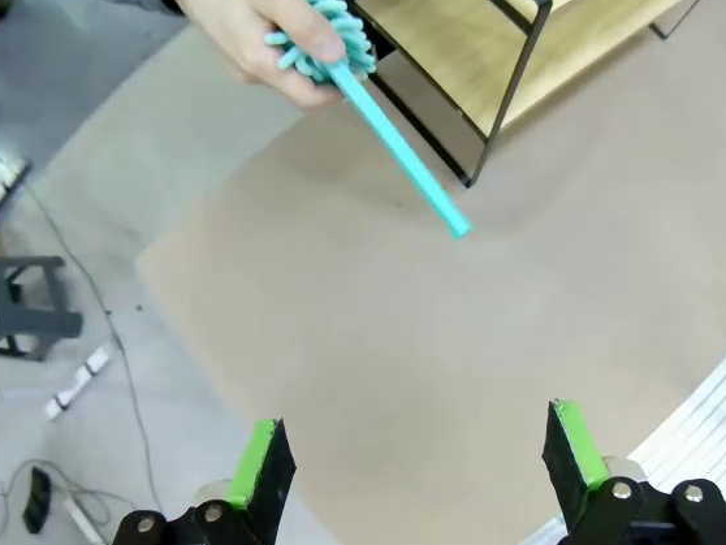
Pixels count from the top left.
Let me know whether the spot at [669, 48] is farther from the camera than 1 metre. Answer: no
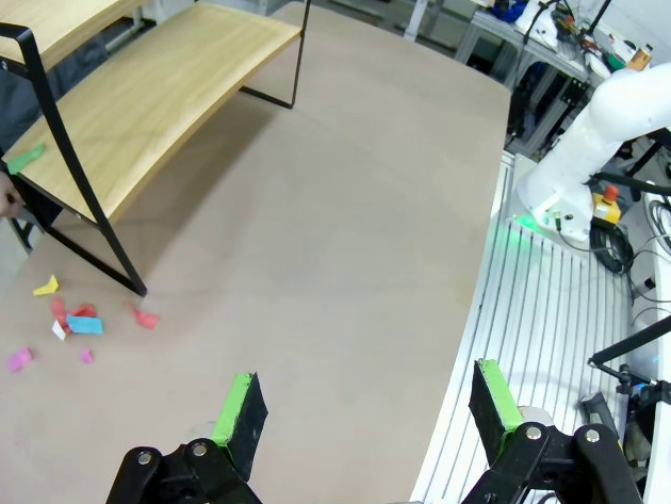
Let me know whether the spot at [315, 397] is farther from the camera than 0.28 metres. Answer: yes
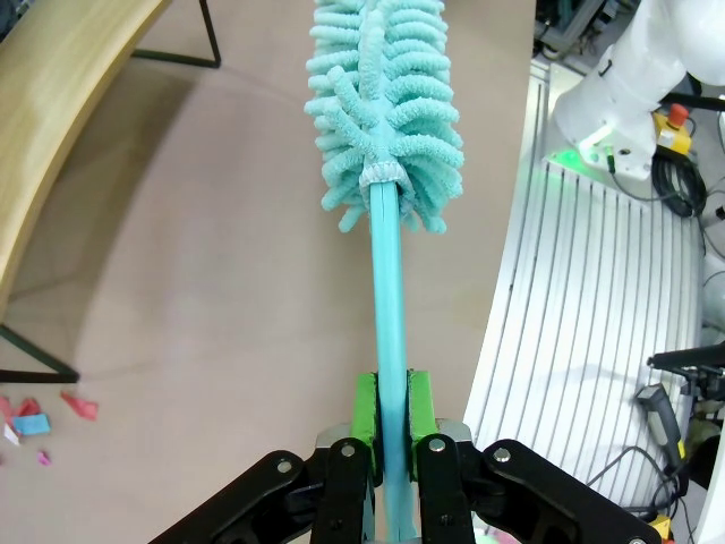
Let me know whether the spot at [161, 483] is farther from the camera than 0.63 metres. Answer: no
